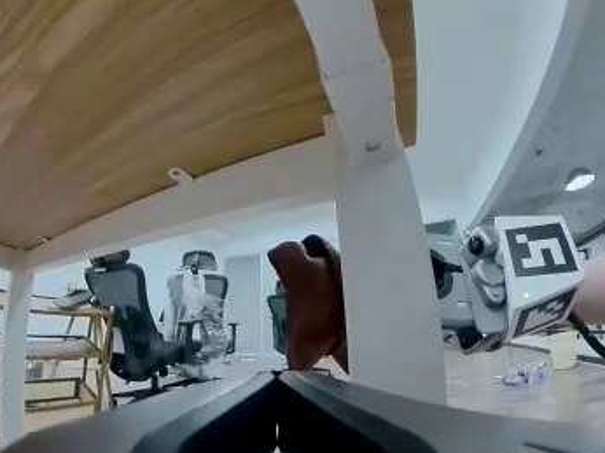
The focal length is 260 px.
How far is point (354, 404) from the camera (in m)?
0.076
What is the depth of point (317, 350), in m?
0.189
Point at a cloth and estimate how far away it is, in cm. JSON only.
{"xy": [308, 299], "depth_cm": 19.3}
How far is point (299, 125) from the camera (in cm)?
18.4
